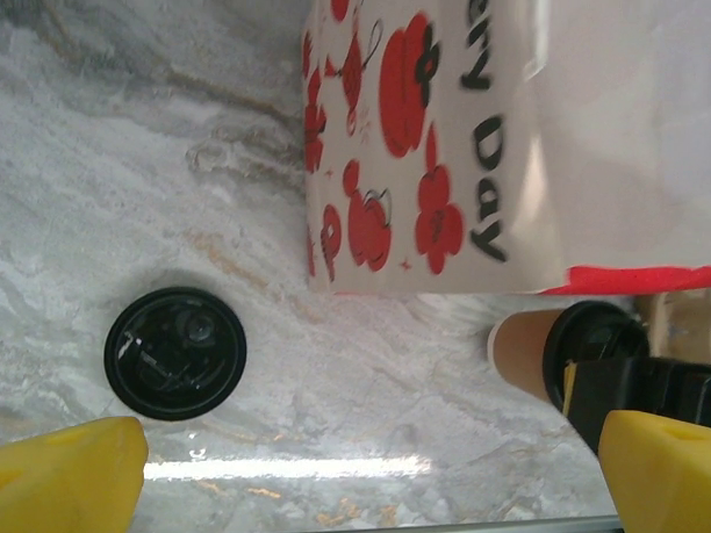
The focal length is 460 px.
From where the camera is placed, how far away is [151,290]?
325 mm

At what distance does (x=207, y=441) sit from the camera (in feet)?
1.098

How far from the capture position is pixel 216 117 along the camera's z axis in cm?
34.4

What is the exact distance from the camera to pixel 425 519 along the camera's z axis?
0.394 metres

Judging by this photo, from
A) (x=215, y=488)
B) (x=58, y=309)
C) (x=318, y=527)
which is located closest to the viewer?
(x=58, y=309)

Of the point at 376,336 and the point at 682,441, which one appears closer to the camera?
the point at 682,441

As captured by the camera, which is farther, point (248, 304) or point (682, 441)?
point (248, 304)

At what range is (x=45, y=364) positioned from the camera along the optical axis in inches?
11.88

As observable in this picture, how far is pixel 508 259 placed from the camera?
0.124 meters

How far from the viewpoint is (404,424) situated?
1.278 ft

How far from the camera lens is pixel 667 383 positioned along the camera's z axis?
22.1 centimetres

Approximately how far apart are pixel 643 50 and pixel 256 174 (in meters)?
0.257

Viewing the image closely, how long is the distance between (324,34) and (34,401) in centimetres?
30.4

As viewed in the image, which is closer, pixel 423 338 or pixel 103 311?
pixel 103 311

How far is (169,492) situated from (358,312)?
191 millimetres

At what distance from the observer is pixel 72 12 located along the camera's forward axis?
0.313m

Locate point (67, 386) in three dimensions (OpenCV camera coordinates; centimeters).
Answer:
(-19.3, 8.0, 30.6)

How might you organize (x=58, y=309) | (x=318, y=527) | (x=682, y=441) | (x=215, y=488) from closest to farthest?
1. (x=682, y=441)
2. (x=58, y=309)
3. (x=215, y=488)
4. (x=318, y=527)

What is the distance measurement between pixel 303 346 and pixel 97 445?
0.284 metres

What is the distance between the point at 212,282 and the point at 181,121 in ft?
0.396

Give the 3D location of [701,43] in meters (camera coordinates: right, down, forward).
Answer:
(0.147, -0.095, 0.189)

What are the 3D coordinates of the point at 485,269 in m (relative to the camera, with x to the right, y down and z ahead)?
(0.039, 0.001, 0.135)

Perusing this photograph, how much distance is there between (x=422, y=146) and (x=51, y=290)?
27.1 cm
